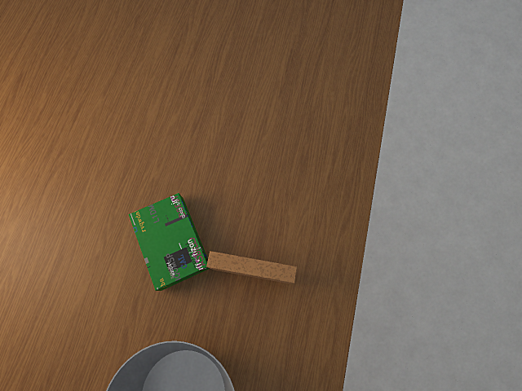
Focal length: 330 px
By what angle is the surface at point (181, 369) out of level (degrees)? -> Roughly 0°.
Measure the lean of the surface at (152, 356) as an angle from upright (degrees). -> Roughly 18°.
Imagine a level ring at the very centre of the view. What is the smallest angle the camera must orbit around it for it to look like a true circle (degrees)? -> Roughly 16°.
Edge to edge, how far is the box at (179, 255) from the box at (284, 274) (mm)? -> Roughly 4 mm.
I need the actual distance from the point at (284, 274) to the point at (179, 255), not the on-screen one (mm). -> Roughly 169 mm.
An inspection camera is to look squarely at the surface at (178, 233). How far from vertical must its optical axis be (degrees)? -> Roughly 0°.
